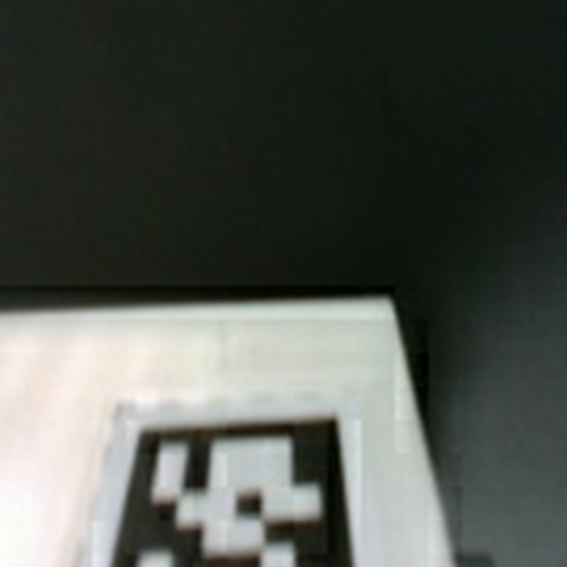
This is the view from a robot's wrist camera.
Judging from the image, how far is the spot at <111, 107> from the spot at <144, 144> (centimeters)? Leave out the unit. 0.5
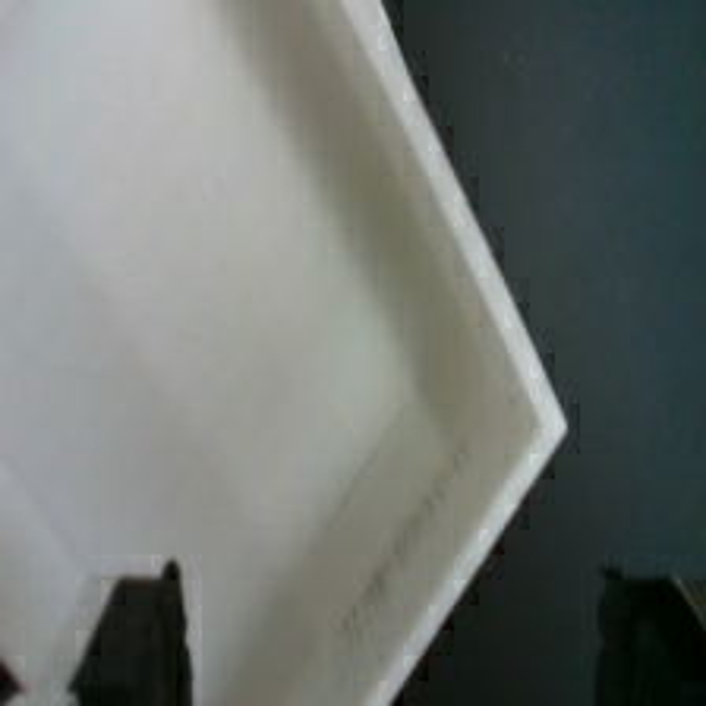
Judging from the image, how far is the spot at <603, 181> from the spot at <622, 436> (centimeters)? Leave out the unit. 5.9
